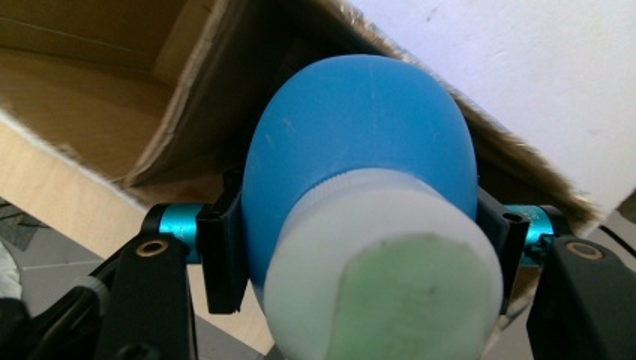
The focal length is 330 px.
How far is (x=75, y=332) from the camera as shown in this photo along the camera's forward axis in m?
0.065

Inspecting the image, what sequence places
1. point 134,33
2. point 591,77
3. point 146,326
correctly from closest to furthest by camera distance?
1. point 146,326
2. point 134,33
3. point 591,77

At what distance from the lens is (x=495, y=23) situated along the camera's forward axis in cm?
24.6

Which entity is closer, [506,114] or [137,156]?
[137,156]

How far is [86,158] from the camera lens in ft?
0.409

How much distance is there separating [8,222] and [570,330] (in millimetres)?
1562

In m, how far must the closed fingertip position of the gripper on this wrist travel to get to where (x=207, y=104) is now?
0.075

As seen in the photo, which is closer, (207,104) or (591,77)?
(207,104)

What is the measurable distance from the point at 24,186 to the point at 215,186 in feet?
1.004

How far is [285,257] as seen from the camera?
2.39 inches

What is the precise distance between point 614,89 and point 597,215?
8.44 inches

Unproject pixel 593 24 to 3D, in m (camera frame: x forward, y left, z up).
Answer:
(0.241, -0.205, 0.116)

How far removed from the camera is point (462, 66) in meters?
0.256

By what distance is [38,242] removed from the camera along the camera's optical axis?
45.13 inches

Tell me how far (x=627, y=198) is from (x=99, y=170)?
0.391 metres

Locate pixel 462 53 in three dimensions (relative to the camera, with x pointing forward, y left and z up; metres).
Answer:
(0.253, -0.113, 0.099)

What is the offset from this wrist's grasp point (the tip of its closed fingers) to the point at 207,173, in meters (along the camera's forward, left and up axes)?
(0.057, 0.067, 0.011)

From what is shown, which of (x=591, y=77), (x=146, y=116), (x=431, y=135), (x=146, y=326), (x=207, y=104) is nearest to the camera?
(x=146, y=326)

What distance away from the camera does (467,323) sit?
0.058 metres

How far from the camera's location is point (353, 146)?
0.079 meters

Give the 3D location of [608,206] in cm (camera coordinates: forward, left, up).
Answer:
(27.4, -24.6, -2.2)

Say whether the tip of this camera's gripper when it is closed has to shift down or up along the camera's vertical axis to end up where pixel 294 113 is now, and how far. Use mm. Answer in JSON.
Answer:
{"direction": "up", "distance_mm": 25}

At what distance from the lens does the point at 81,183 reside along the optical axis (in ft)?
1.084

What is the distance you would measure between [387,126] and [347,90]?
0.014 m

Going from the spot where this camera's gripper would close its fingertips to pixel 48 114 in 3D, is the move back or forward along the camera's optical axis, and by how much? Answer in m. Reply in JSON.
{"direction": "forward", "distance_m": 0.019}

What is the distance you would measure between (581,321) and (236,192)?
84mm

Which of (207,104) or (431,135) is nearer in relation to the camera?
(431,135)
